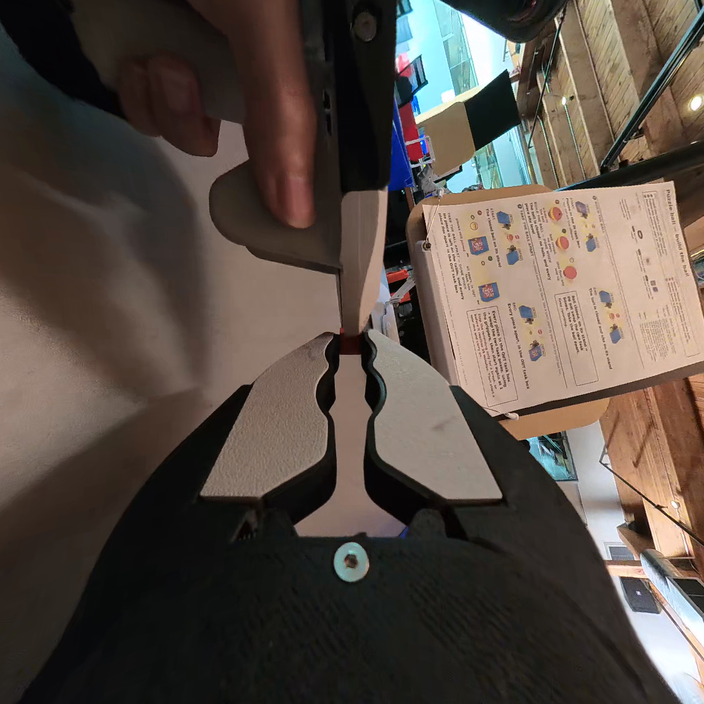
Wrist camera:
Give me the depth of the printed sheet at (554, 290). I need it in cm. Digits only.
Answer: 41.0
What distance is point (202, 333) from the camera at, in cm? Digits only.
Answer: 15.9
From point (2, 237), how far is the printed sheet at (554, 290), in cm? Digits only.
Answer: 50.2
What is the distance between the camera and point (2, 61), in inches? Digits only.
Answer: 4.1
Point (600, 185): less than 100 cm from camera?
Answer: yes
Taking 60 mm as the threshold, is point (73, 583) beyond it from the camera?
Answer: yes
